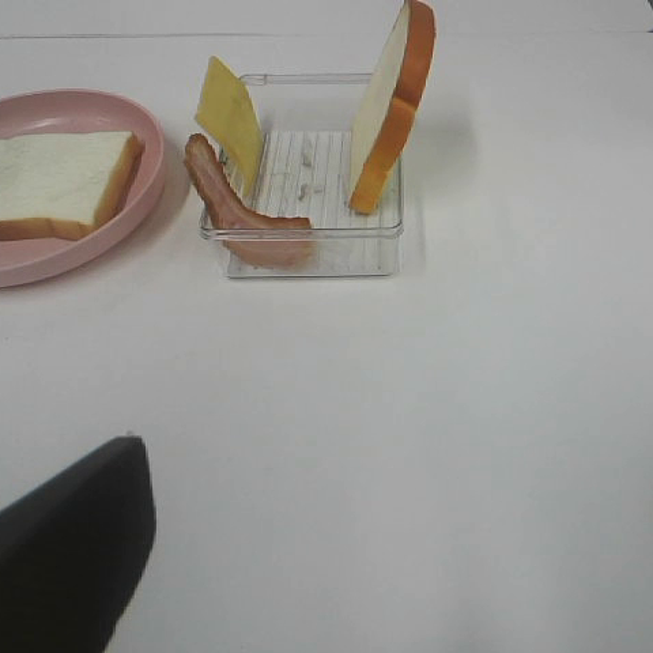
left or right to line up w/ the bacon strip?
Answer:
Left
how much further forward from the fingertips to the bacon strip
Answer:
Approx. 34.7 centimetres
